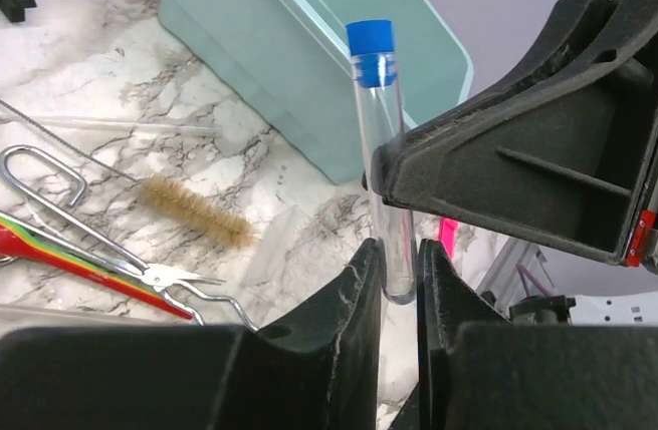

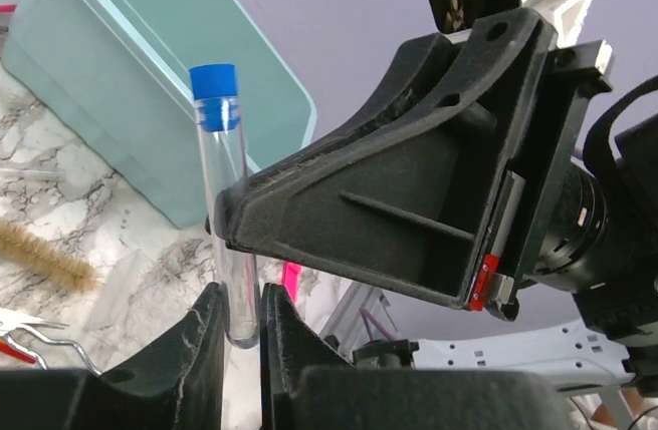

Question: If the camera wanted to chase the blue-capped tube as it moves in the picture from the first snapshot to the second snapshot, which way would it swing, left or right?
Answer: left

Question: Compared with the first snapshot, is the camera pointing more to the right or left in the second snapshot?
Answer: right

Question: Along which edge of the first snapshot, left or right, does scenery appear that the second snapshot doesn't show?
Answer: left

